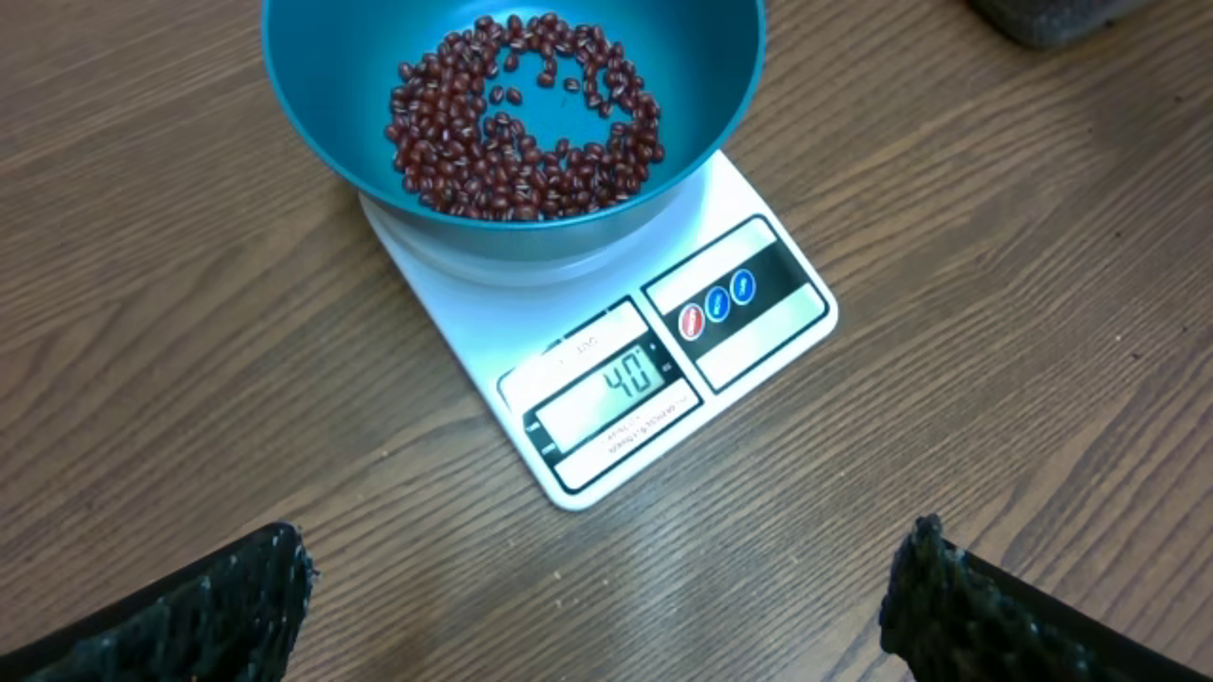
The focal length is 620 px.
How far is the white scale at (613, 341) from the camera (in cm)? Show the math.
True size ≈ 14.9 cm
Edges: (462, 363), (741, 177)
Size in the image = √((741 - 462)² + (363 - 177)²) = 335 px
Distance = focal length × true size / size in the image = 620 × 14.9 / 335 = 27.6 cm
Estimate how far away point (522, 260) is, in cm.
22.5
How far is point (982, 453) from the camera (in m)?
0.273
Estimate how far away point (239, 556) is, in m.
0.080
